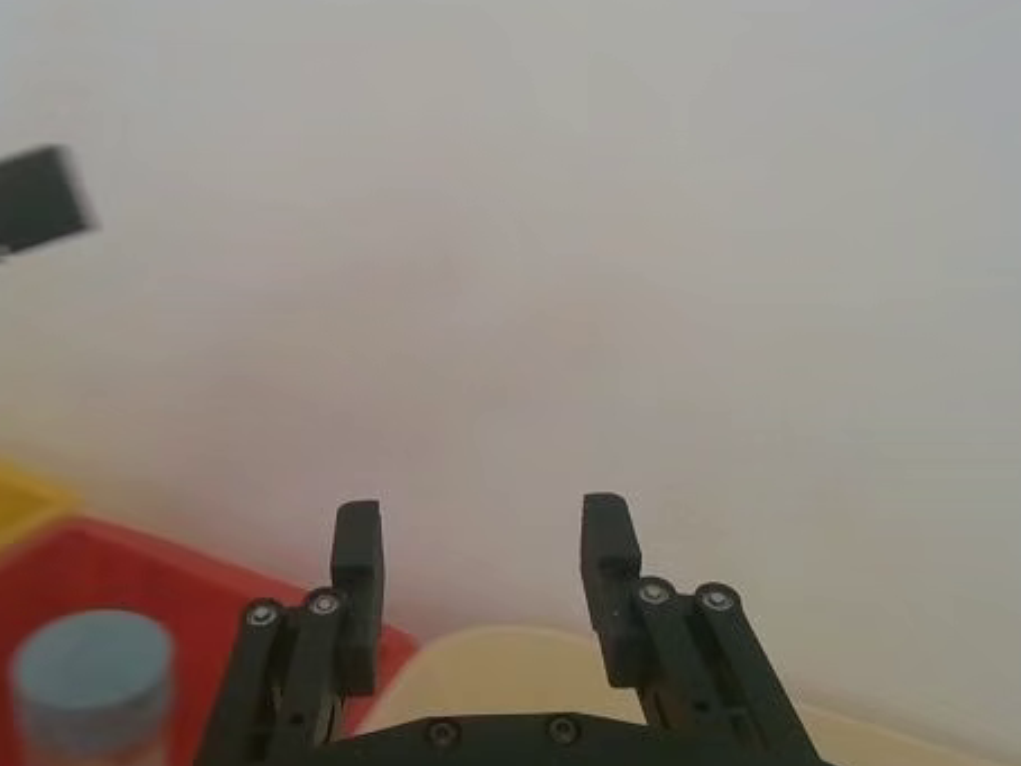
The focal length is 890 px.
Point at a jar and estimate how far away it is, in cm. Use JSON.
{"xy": [93, 688], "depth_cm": 27.8}
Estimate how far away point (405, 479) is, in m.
0.376
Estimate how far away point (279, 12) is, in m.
0.336
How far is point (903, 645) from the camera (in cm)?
31.3
